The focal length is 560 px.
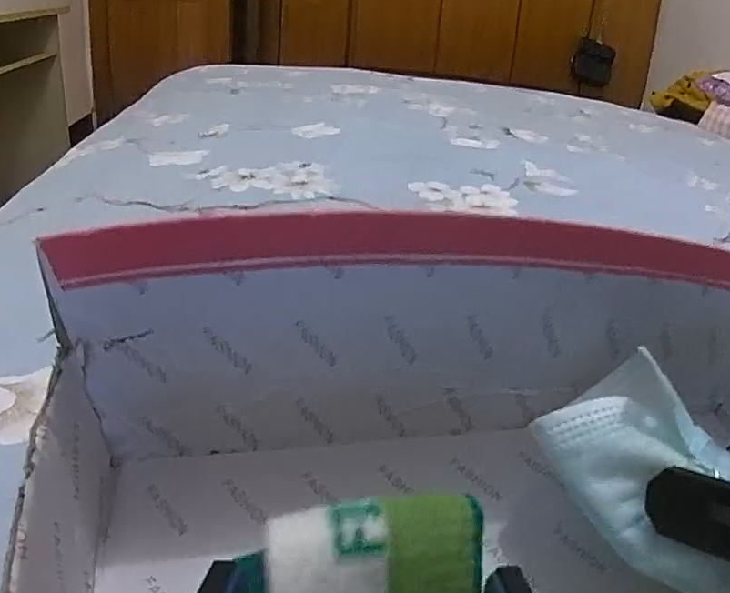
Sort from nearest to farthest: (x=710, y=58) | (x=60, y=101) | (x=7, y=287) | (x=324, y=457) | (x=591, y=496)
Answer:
1. (x=591, y=496)
2. (x=324, y=457)
3. (x=7, y=287)
4. (x=60, y=101)
5. (x=710, y=58)

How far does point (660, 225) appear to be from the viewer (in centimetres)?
47.9

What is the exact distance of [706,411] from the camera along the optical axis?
23.1cm

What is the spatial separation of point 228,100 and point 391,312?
28.41 inches

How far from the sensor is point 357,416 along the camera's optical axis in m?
0.19

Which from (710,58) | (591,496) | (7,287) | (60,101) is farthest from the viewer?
(710,58)

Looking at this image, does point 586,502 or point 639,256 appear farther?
point 639,256

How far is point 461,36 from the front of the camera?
101.49 inches

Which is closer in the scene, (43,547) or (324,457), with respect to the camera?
(43,547)

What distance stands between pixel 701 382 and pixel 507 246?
130 millimetres

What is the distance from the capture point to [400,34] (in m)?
2.56

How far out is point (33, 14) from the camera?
1.40 meters

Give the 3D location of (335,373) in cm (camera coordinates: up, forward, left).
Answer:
(-2.5, 17.8, 1.0)

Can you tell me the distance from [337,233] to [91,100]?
11.473ft

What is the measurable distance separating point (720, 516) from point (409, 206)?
1.083ft

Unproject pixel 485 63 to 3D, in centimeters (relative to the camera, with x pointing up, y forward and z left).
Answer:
(122.4, 264.9, -59.8)

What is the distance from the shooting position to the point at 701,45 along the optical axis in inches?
88.21

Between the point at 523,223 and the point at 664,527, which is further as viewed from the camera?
the point at 523,223

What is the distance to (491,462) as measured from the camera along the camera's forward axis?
0.633 feet

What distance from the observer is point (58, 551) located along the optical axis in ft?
0.38

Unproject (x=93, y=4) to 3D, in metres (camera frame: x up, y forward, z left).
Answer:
(1.819, 2.679, 1.522)

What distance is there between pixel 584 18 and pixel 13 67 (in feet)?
8.43

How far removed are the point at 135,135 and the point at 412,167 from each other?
0.34m
